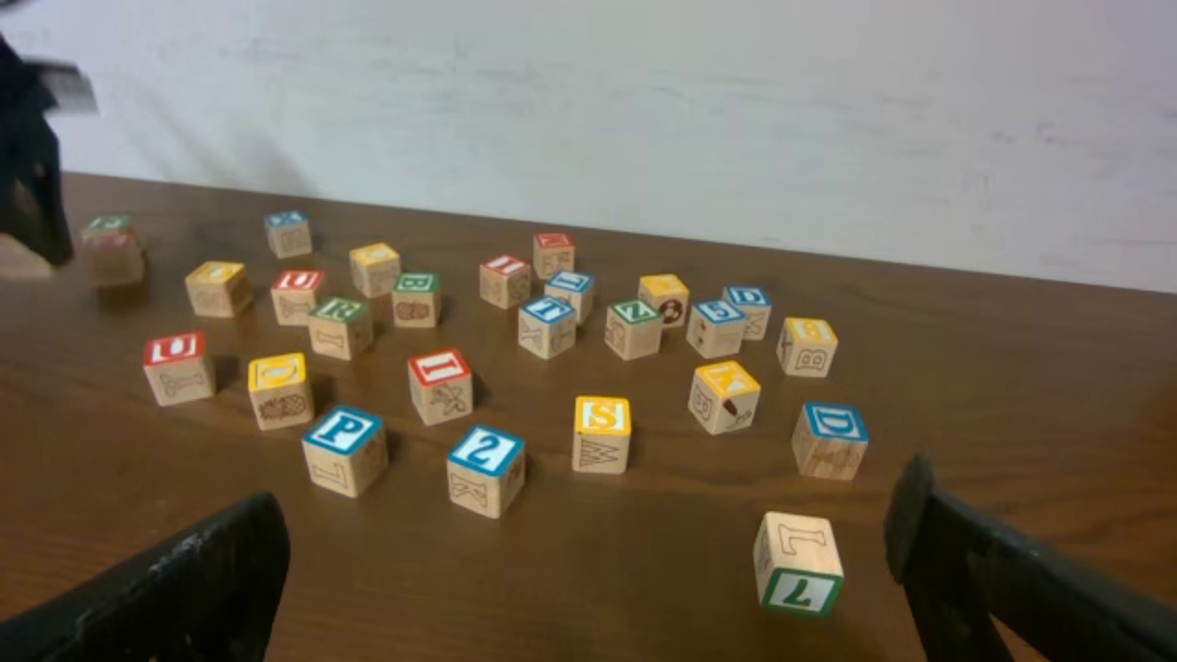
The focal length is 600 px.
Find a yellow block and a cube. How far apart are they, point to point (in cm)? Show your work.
Yellow block: pixel (276, 370), depth ≈ 34.1 cm
Cube: pixel (795, 552), depth ≈ 25.8 cm
Gap in the image plane ≈ 27.8 cm
Depth gap = 34.1 − 25.8 = 8.3 cm
Straight-line distance = √(gap in the image plane² + depth gap²) = √(27.8² + 8.3²) = 29.0 cm
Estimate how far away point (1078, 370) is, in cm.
45.1
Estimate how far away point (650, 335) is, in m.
0.421
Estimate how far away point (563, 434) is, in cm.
35.5
